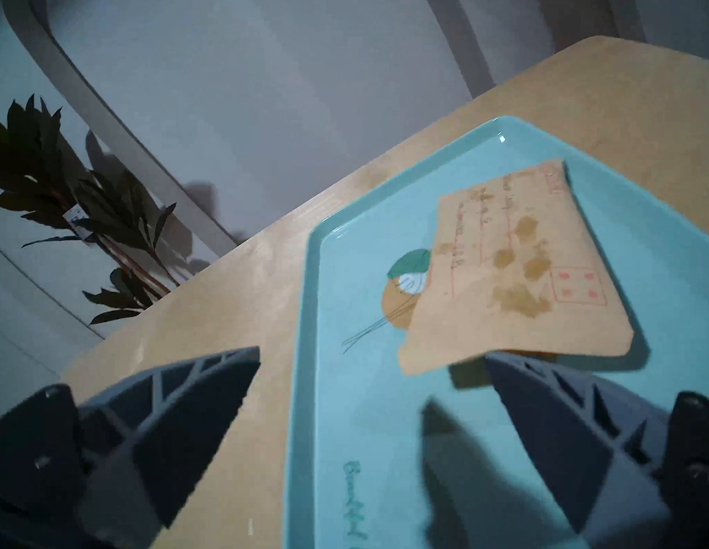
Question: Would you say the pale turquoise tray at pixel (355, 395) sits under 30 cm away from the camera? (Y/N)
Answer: Y

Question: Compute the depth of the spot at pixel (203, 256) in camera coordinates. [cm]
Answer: 158.0

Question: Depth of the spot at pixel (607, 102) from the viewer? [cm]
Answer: 24.6

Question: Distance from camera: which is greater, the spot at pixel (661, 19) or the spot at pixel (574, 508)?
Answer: spot at pixel (661, 19)

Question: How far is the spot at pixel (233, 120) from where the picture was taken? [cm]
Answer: 138.1

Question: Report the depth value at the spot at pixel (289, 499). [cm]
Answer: 16.5

